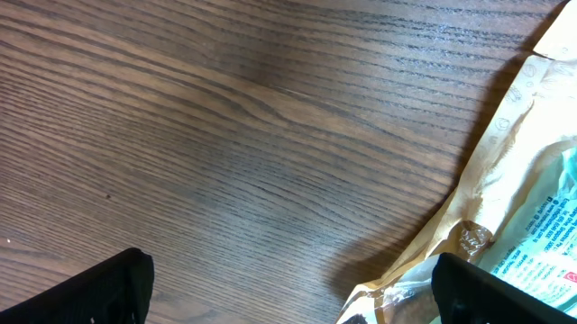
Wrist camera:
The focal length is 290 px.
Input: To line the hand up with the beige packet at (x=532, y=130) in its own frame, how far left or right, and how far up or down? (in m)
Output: 0.107 m to the right, 0.029 m up.
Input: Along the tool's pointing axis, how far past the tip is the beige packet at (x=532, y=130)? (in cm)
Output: 5.0 cm.
